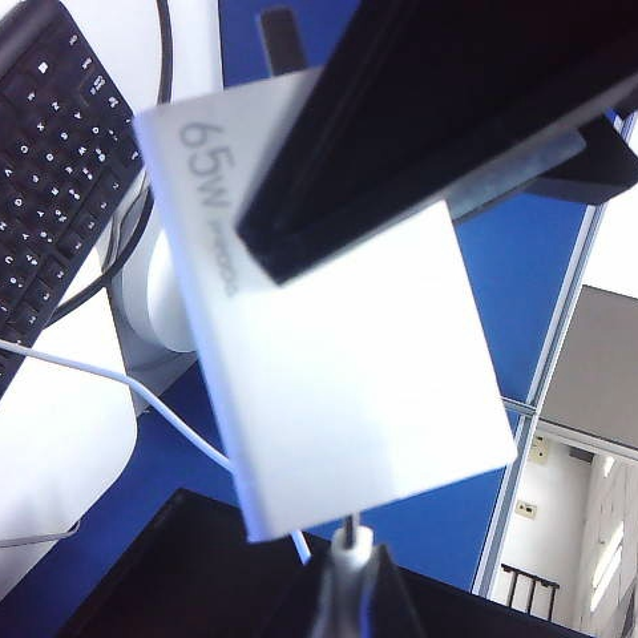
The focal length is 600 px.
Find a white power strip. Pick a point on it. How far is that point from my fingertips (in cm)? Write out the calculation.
Where the fingertips would meet: at (350, 552), depth ≈ 9.6 cm
White power strip: at (350, 378), depth ≈ 9.6 cm
Forward = object depth − fingertip depth = 9.6 − 9.6 = 0.0 cm
Right of the fingertips ≈ 0.0 cm
Down from the fingertips ≈ -2.7 cm
Total distance = √(forward² + right² + down²) = √(0.0² + 0.0² + (-2.7)²) = 2.7 cm
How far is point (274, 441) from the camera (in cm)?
9.5
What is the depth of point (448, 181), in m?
0.087
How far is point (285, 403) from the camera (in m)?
0.095
